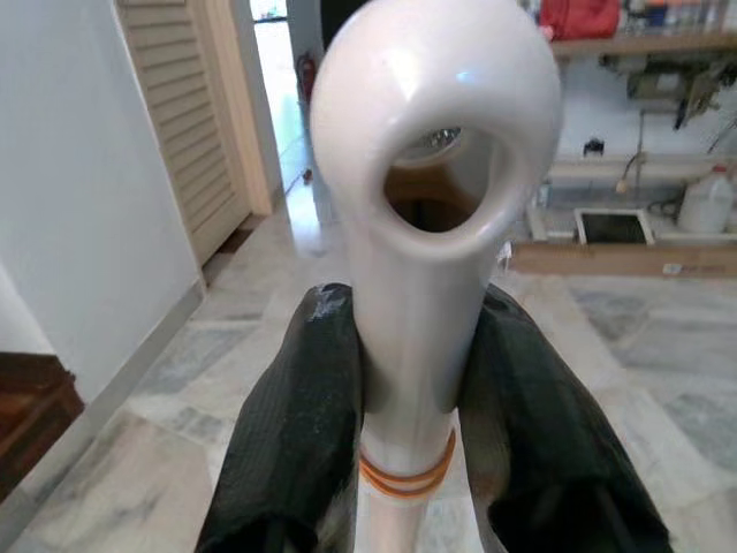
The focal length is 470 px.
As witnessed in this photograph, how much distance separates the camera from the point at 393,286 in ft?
0.224

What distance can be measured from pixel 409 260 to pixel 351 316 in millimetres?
20

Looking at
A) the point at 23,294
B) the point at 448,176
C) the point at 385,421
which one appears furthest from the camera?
the point at 23,294

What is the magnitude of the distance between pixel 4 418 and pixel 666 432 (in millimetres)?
1399

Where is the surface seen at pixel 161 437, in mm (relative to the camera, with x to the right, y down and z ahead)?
(-505, 377, 1110)

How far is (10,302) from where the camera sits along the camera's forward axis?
0.937 metres

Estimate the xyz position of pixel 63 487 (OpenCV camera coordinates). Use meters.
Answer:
(-0.669, 0.451, 1.006)

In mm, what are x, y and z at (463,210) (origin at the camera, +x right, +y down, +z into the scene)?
(12, -10, 66)

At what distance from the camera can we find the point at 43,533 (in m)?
0.924

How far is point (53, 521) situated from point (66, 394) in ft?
0.823

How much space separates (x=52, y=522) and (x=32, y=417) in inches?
8.39

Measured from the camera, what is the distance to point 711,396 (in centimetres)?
112.3

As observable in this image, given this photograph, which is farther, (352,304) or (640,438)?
(640,438)

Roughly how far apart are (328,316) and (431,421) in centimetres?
3.1

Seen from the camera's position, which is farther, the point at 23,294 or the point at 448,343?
the point at 23,294

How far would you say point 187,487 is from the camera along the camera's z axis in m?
0.991

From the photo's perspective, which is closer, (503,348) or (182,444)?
(503,348)

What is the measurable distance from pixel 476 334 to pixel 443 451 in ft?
0.132

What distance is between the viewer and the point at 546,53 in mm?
65

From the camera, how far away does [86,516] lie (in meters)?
0.947

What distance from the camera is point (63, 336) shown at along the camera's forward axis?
1024 mm

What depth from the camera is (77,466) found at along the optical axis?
41.36 inches

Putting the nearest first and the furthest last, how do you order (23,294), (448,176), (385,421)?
(448,176), (385,421), (23,294)
